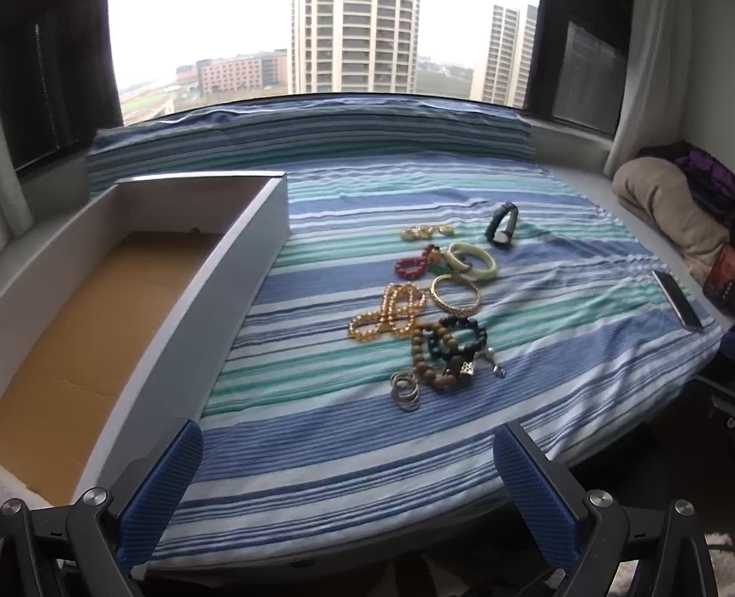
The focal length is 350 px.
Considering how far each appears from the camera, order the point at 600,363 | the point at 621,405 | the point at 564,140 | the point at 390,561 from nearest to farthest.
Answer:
1. the point at 390,561
2. the point at 621,405
3. the point at 600,363
4. the point at 564,140

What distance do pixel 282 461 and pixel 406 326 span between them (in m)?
0.20

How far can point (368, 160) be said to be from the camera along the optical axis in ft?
2.49

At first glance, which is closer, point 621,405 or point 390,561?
point 390,561

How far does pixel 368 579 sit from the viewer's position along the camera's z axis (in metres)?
0.27

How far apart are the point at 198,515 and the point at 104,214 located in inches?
18.83

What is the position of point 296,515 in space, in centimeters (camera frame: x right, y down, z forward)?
(-5.3, 16.6, 22.5)

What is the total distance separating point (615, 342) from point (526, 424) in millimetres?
216

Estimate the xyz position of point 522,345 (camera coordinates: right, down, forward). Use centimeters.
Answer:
(18.3, 5.2, 37.5)

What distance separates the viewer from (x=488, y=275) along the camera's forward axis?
1.482 ft

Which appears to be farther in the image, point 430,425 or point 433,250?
point 433,250

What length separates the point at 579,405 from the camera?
1.014 feet

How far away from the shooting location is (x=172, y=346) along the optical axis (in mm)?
227

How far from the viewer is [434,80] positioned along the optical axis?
0.89 m

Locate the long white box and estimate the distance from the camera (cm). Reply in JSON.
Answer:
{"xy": [236, 268], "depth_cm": 33.5}

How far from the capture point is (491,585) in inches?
10.27

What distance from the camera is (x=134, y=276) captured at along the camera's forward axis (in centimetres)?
41.7

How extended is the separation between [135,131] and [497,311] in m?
0.85
